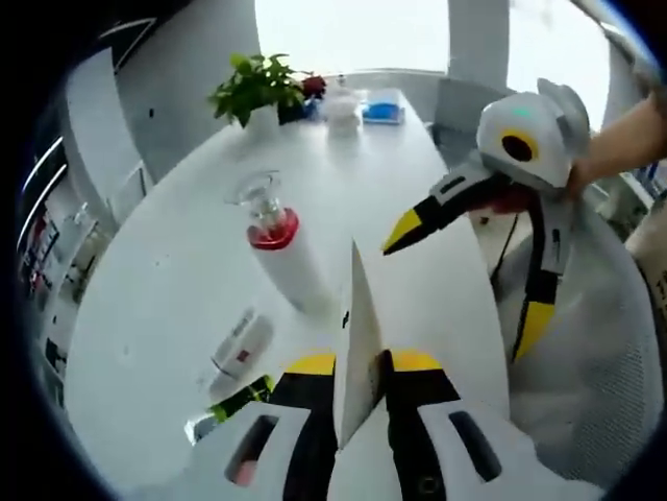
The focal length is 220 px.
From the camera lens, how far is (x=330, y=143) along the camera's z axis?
58.4 centimetres

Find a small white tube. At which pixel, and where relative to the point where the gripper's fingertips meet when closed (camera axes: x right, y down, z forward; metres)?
(238, 350), offset (-0.127, 0.053, 0.080)

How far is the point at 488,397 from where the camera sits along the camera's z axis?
0.170 m

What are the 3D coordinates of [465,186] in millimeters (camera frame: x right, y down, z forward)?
(95, -60, 166)

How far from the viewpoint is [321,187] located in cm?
42.8

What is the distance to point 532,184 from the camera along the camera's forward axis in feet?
0.392

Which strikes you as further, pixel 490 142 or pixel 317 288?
pixel 317 288

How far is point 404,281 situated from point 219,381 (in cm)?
25.9

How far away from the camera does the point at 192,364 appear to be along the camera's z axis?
21.2 centimetres

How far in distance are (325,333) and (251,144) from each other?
2.552 feet

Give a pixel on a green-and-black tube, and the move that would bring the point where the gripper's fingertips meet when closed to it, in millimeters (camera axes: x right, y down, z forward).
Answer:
(238,402), offset (-130, 114, 59)

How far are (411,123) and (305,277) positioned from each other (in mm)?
723

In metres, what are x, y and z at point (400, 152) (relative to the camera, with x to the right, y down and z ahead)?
(0.115, -0.263, 0.508)

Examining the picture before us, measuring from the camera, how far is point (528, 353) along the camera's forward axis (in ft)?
0.613

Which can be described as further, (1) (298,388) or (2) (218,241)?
(2) (218,241)

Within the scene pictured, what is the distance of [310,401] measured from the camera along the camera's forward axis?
0.206 ft

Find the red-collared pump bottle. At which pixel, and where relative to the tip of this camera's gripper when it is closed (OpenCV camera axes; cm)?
[279,238], offset (-5.5, -6.4, 3.7)

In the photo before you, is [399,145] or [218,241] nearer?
[218,241]

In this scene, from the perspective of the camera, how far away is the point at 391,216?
0.355 metres

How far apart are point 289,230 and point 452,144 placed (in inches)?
56.02
